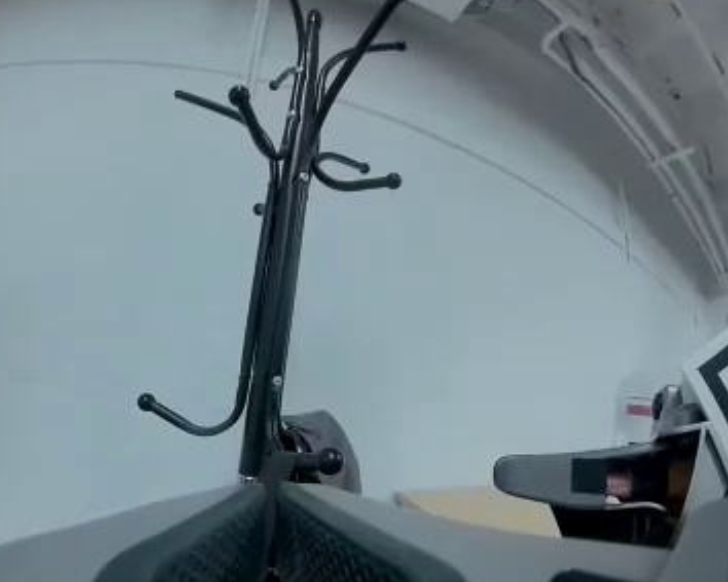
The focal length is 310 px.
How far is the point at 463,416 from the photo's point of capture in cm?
120.5

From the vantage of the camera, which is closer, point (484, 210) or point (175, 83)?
point (175, 83)

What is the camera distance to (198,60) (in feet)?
3.48

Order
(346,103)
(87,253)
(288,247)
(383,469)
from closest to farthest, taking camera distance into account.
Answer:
(288,247), (87,253), (383,469), (346,103)

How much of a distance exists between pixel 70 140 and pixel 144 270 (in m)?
0.61

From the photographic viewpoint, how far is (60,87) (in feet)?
2.50

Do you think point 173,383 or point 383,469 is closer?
point 173,383

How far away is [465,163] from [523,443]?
54.25 inches

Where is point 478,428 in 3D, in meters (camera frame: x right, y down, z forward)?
(0.491, 0.548, 1.231)

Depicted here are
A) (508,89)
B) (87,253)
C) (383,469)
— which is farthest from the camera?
(508,89)

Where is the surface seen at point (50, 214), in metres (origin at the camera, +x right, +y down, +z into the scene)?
(-0.958, -0.287, 0.666)

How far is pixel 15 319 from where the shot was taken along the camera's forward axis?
544 mm

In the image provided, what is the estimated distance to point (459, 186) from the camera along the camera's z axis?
153.4 centimetres

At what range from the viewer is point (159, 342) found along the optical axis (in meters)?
0.74

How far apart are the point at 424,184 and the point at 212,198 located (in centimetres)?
91.4

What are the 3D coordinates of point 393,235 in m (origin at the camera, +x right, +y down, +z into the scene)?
(0.117, -0.215, 1.244)

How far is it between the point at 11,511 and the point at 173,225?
104.9cm

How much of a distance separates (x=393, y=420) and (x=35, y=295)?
1245mm

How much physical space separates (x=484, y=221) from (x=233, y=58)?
1.36 m

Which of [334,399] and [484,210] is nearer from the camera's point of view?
[334,399]

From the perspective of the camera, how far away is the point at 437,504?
90.9 cm

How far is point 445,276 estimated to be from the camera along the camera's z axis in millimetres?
1320

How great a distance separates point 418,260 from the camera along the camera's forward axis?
127.0 cm
